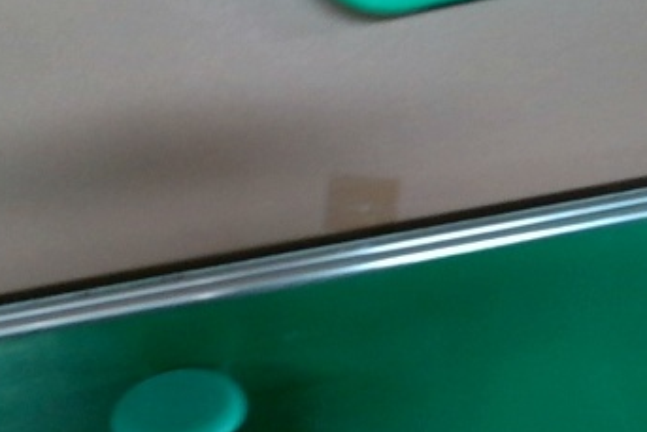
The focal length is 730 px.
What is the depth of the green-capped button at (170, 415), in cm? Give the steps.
Actual size ≈ 4.1 cm
Endpoints: (114, 415), (246, 415)
Size in pixels = 246 - 114 = 132 px
Depth = focal length * actual size / size in pixels = 730 * 4.1 / 132 = 22.7 cm
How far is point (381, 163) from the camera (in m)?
0.290
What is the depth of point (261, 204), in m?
0.291
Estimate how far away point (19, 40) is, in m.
0.266
